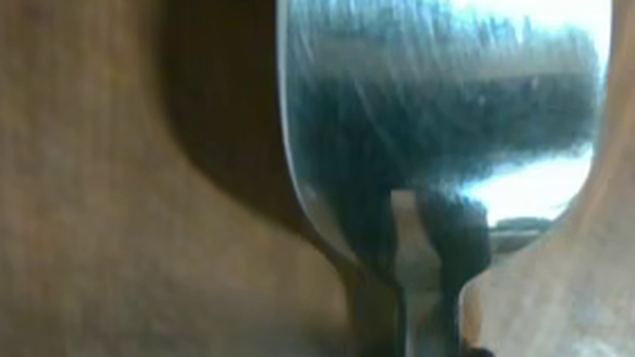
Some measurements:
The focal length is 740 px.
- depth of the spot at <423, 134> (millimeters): 60
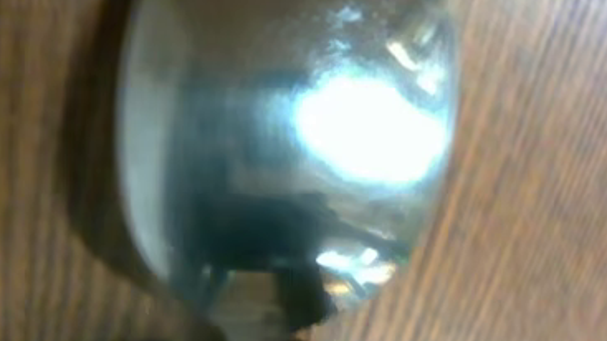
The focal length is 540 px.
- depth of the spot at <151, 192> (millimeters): 70
